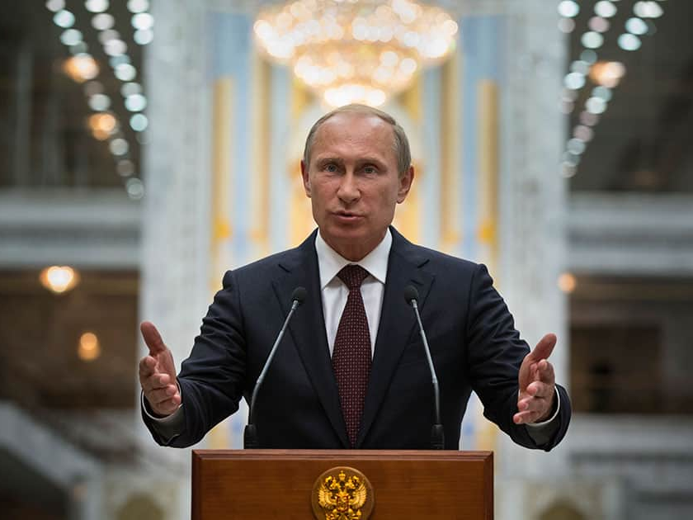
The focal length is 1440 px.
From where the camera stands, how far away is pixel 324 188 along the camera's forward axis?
271 centimetres

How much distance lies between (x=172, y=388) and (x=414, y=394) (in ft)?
1.57

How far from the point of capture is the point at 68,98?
65.9ft

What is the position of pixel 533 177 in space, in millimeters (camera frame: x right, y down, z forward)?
(1947, -855, 15013)

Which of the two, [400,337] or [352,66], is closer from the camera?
[400,337]

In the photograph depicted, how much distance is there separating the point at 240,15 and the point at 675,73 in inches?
307

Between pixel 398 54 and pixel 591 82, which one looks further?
pixel 591 82

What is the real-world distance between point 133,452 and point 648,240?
7.37 metres

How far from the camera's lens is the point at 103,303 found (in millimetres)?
23789

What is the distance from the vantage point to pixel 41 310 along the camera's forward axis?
75.9ft

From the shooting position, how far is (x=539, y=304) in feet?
48.6

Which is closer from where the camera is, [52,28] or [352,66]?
[352,66]

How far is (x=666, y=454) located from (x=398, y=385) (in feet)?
58.8

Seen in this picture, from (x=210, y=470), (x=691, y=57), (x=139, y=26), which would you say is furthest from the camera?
(x=691, y=57)

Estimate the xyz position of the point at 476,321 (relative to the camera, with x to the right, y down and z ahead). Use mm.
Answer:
(252, 119, 2799)

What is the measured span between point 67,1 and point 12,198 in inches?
114

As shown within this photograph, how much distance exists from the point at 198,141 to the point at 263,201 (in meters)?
0.93

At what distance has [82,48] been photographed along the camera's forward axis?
61.9ft

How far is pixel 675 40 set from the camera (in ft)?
64.1

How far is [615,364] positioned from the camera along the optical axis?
2343cm

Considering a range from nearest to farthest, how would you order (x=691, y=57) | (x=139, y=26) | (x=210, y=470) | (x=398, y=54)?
(x=210, y=470)
(x=398, y=54)
(x=139, y=26)
(x=691, y=57)

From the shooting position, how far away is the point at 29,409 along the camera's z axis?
16865 mm

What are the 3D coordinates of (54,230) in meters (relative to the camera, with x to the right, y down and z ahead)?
(-3.85, -0.39, 18.99)
